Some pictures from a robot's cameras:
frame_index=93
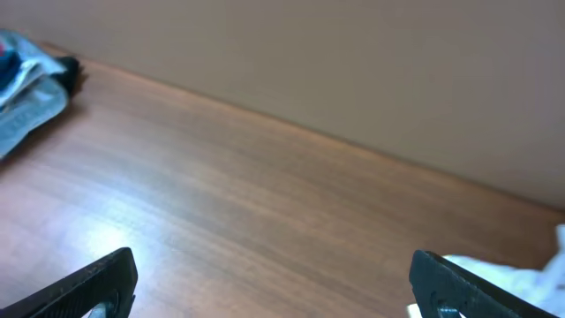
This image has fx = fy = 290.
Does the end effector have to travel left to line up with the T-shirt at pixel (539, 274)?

No

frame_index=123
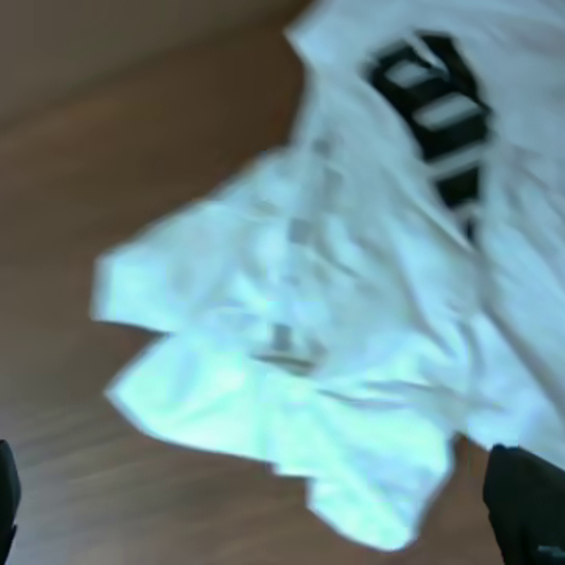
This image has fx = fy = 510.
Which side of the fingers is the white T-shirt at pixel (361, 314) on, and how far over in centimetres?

Measured left/right from the fingertips, the white T-shirt at pixel (361, 314) sits 4.9 centimetres right.

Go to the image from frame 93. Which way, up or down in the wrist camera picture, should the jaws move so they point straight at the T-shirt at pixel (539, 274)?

Seen from the hand camera, aiming at the T-shirt at pixel (539, 274) calls for a shift down.

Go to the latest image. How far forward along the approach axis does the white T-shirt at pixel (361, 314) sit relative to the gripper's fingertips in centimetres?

The gripper's remaining advance to be level with the white T-shirt at pixel (361, 314) is 15.5 centimetres.

